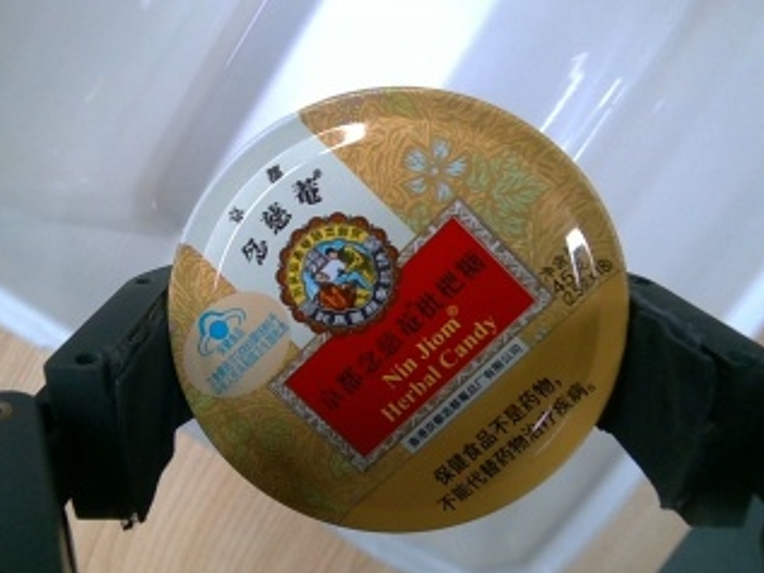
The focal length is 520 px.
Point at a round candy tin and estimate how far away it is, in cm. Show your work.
Pixel: (398, 282)
Endpoints: (172, 310), (625, 310)
Size in the image = 625 - 172 = 453 px
Actual size: about 6.6 cm
Depth = focal length * actual size / size in the image = 520 * 6.6 / 453 = 7.6 cm
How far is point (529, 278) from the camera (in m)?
0.07
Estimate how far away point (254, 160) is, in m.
0.07
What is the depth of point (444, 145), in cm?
7.1
